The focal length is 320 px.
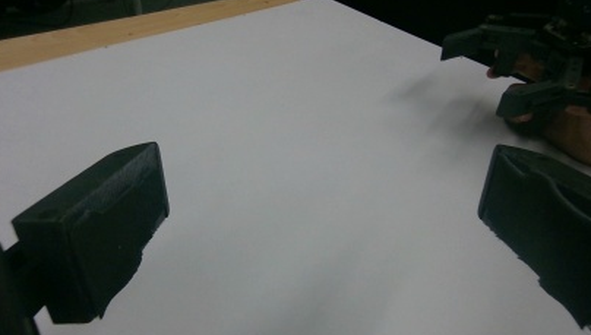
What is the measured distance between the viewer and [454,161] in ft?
0.97

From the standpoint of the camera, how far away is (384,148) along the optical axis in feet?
0.95

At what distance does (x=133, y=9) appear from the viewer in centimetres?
161.8

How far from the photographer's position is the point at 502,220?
0.250 ft

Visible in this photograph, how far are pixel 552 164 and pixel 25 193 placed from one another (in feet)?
0.85

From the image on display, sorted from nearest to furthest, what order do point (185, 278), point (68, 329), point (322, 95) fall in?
point (68, 329), point (185, 278), point (322, 95)

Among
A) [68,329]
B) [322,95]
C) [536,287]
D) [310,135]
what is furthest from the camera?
[322,95]

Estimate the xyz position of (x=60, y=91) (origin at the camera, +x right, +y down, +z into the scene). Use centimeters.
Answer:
(-19.9, -6.5, 27.1)

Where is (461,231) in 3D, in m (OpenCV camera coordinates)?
(0.123, 0.048, 0.233)

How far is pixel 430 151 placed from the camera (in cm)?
29.9

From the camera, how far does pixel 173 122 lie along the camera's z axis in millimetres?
267

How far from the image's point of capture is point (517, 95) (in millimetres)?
240

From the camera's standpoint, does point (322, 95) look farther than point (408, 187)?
Yes

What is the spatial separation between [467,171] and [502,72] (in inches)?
4.62

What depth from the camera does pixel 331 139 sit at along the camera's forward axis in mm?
285

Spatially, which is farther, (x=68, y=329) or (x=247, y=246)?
(x=247, y=246)

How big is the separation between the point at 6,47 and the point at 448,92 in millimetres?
498

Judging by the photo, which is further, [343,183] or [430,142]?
[430,142]

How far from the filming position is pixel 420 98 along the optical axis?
1.211 ft

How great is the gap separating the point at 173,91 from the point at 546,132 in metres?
0.40

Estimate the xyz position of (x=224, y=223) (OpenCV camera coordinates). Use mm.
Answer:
(-46, 36, 206)

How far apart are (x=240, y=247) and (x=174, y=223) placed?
45 mm

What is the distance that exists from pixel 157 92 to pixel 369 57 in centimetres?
27.6
